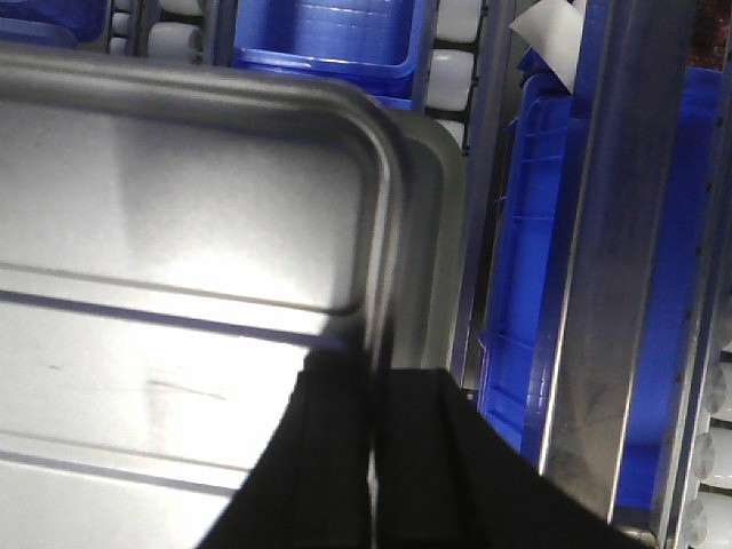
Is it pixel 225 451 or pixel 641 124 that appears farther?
pixel 641 124

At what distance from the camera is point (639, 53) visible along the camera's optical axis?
0.799 feet

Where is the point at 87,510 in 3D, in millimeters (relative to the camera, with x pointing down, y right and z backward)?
(63, -68, -140)

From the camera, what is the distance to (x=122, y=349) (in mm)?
131

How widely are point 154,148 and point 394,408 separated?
7.5 centimetres

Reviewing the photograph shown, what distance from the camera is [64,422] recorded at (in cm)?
13.7

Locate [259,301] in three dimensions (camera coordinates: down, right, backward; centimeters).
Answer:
(1.0, -2.4, -12.7)

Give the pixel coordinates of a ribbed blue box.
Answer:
(532, 287)

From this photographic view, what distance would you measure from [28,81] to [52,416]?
0.077 metres

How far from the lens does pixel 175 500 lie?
0.138 meters

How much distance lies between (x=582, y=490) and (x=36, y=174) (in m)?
0.249

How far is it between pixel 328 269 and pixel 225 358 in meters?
0.032

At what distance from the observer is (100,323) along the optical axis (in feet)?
0.429

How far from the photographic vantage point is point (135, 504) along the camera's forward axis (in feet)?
0.455

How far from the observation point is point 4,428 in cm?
13.8

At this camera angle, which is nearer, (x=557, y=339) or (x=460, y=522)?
(x=460, y=522)

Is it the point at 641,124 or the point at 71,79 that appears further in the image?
the point at 641,124

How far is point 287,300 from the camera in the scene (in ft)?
0.411
